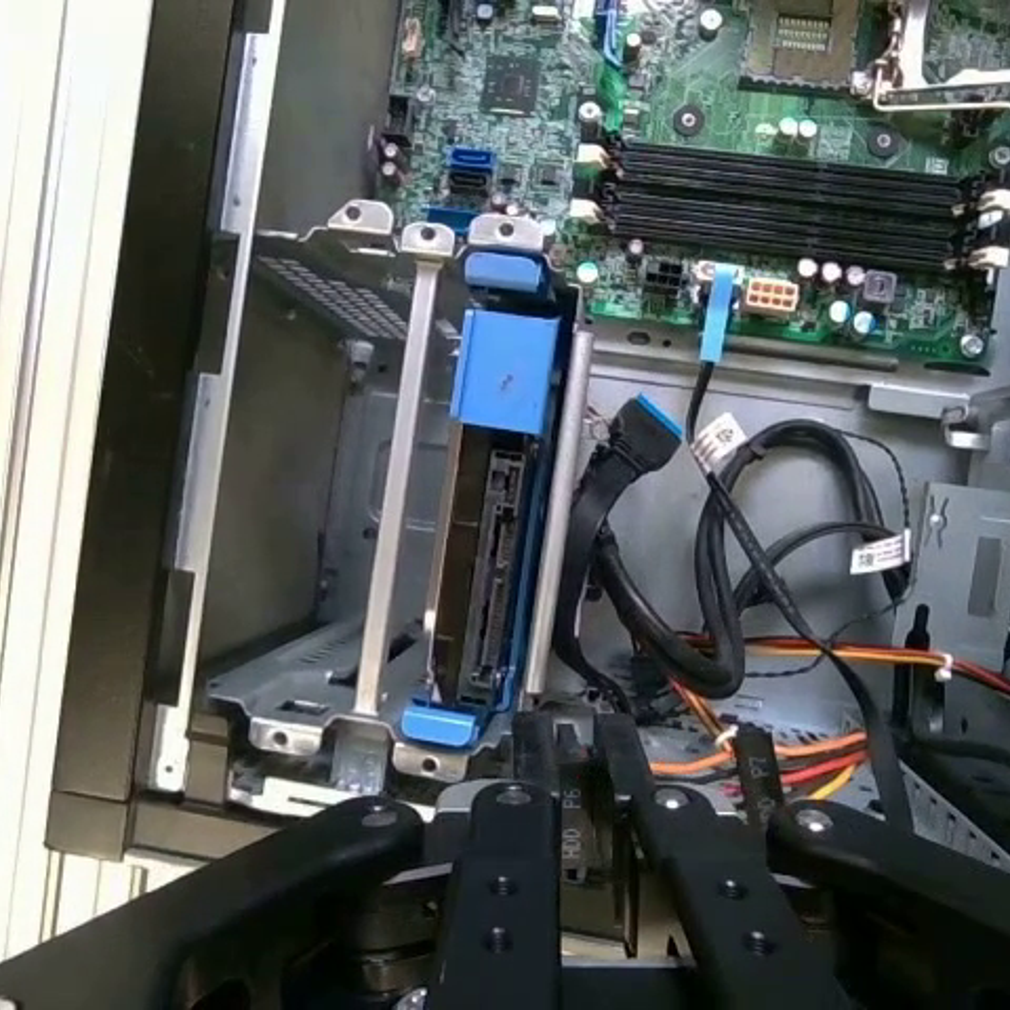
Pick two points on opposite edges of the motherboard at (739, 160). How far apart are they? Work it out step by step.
Real size ≈ 22.7 cm
Opposite edges: (388, 115), (978, 191)
Size in the image = √((978 − 388)² + (191 − 115)²) = 595 px
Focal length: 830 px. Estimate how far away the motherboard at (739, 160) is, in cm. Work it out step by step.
Depth = focal length × real size ÷ size in the image = 830 × 22.7 ÷ 595 = 31.7 cm
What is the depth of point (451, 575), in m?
0.197
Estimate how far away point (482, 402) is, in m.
0.190
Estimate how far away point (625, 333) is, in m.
0.336
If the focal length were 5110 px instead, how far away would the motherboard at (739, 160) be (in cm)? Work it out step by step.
Depth = focal length × real size ÷ size in the image = 5110 × 22.7 ÷ 595 = 195.0 cm
